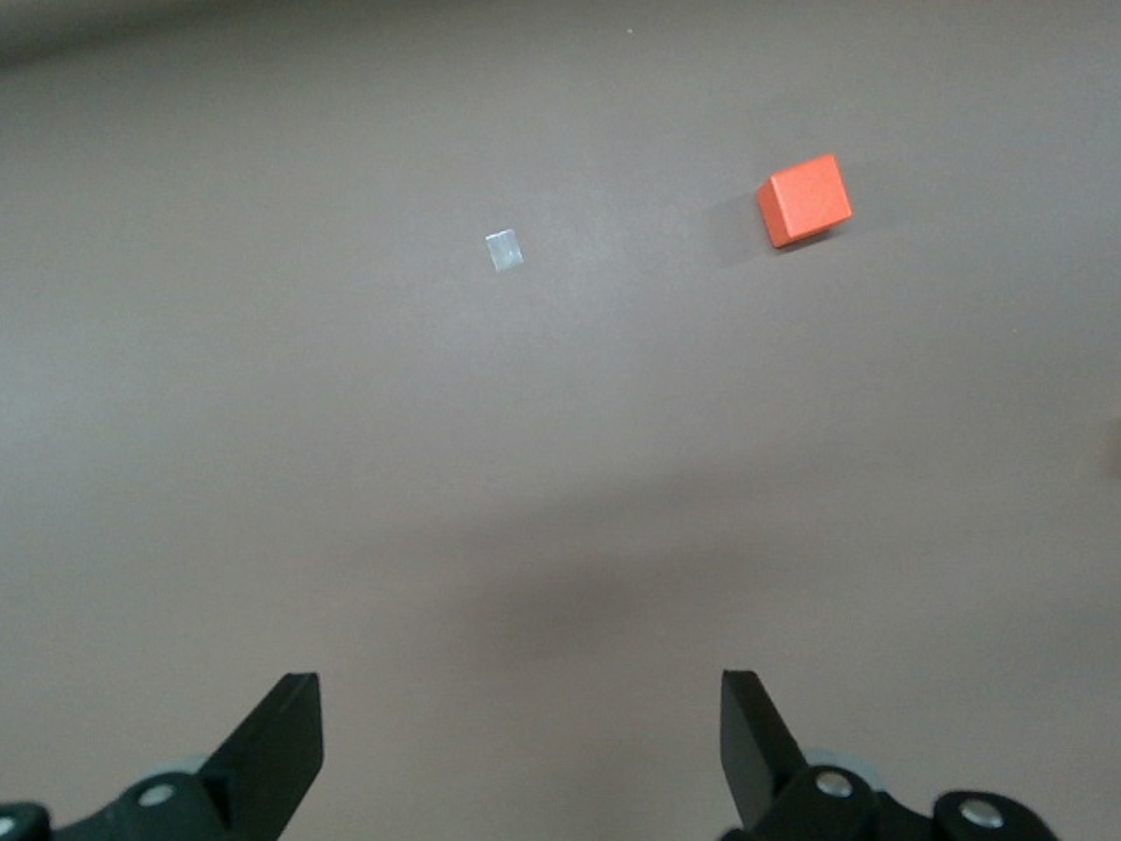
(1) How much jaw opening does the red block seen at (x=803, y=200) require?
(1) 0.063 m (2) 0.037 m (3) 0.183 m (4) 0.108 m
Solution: 1
